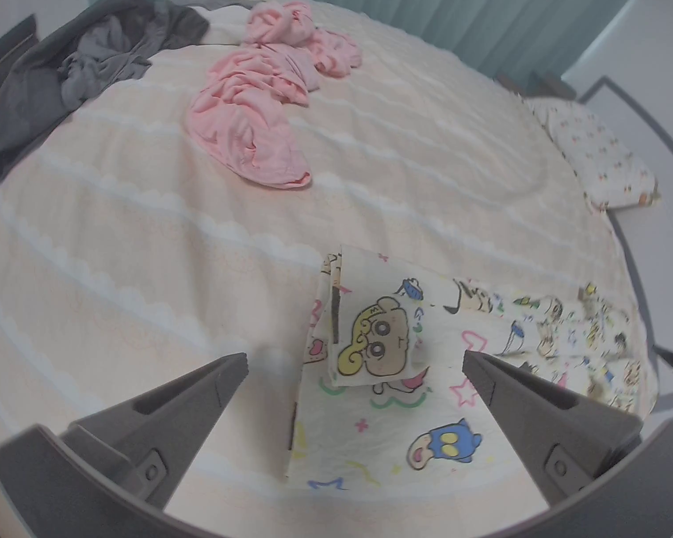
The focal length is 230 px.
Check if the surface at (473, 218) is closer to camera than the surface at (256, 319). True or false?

False.

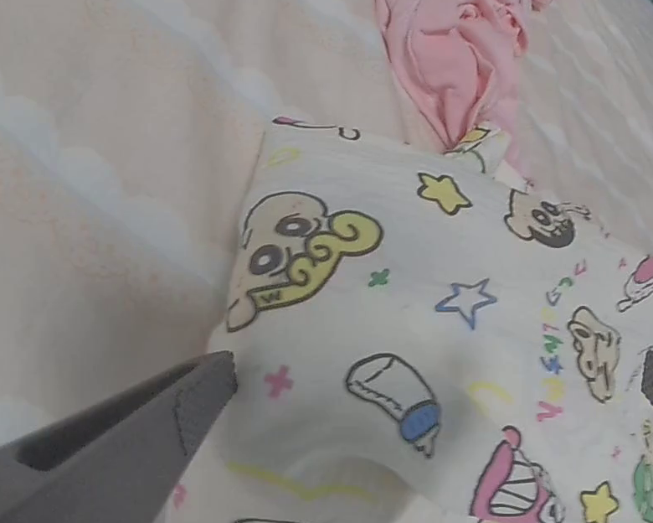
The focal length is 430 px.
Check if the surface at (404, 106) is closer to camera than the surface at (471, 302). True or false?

False.

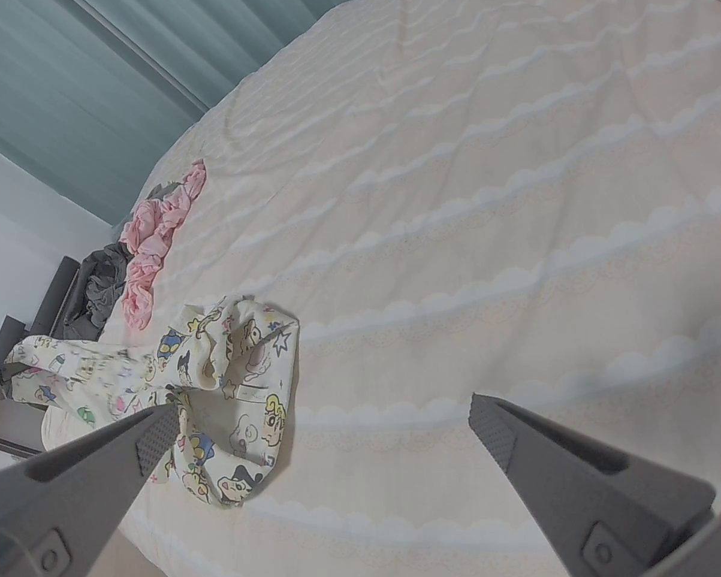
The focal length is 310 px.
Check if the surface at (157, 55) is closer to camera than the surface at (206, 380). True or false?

False.

